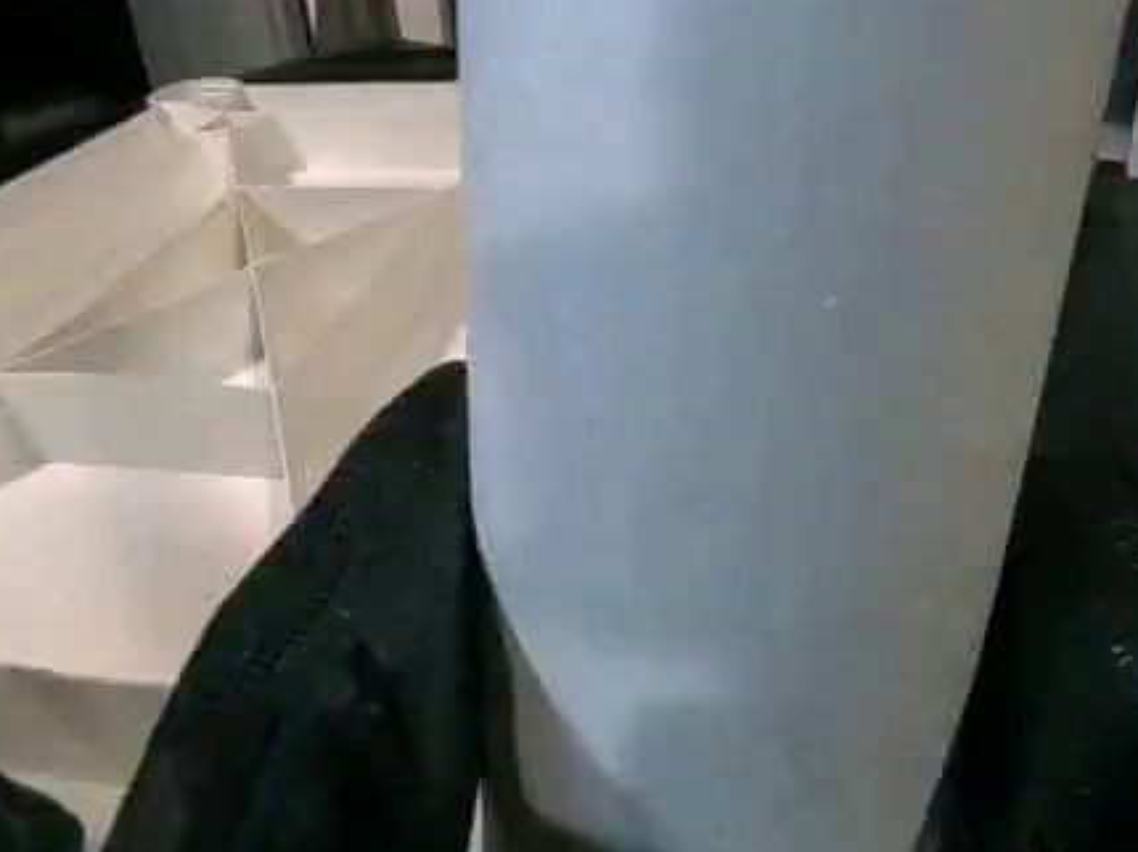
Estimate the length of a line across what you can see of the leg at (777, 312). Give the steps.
Physical size ≈ 3.8 cm
Edge pixels: (469, 312), (1057, 312)
Apparent size = 1057 − 469 = 588 px
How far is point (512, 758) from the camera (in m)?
0.079
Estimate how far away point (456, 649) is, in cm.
7.3
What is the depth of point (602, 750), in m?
0.072
